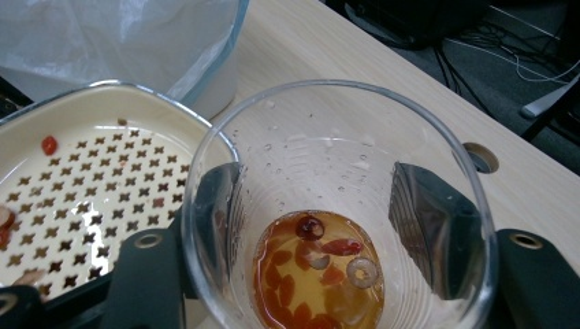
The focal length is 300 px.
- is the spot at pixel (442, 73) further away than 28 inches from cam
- yes
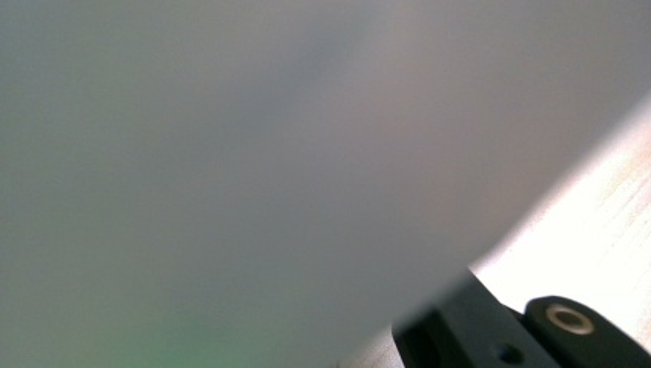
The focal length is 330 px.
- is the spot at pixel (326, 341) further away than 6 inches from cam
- no
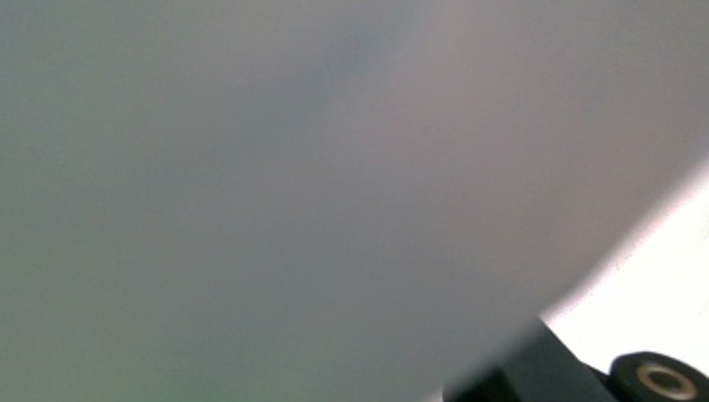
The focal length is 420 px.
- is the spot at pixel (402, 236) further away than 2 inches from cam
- yes
